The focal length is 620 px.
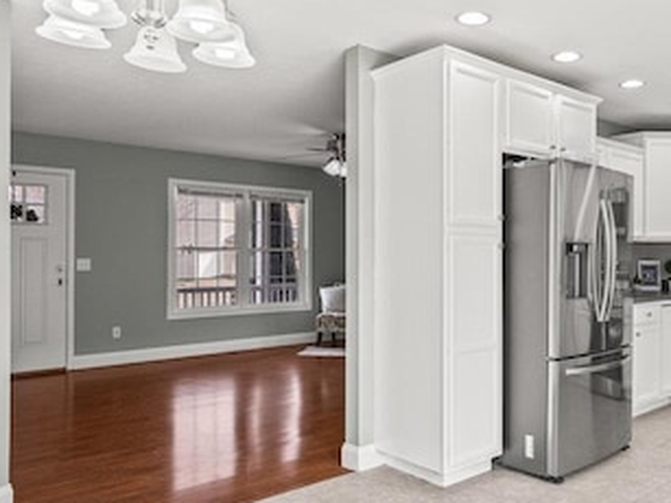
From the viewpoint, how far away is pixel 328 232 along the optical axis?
9104 mm

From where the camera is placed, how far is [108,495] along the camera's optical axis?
3578 millimetres

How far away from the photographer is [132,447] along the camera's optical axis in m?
4.43

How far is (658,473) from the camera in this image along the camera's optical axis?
326 cm

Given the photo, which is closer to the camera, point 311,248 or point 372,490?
point 372,490

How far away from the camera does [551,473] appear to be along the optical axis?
3262 mm

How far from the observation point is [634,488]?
10.1 ft

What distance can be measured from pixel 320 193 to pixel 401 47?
540 centimetres

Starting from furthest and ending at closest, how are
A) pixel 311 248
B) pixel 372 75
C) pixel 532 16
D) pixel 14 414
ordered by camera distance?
1. pixel 311 248
2. pixel 14 414
3. pixel 372 75
4. pixel 532 16

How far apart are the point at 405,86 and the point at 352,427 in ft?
6.54

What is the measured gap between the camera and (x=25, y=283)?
719 centimetres

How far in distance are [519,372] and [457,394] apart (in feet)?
1.44

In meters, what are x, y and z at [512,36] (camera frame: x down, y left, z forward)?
(-1.20, -1.00, 3.34)

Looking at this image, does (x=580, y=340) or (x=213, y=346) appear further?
(x=213, y=346)

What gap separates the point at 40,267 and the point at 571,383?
5854 millimetres

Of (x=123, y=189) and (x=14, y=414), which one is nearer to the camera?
(x=14, y=414)

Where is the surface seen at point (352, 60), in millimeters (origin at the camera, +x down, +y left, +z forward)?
(-1137, -136, 3754)

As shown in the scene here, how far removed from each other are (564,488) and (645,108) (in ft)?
10.5

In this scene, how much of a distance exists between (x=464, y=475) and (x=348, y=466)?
699 millimetres

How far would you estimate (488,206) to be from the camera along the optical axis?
3460 mm

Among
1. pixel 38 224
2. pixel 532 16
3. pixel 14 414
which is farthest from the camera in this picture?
pixel 38 224

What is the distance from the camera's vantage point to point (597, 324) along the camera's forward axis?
3.47 m

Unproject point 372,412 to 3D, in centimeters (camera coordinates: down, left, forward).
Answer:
(95, -25, 371)
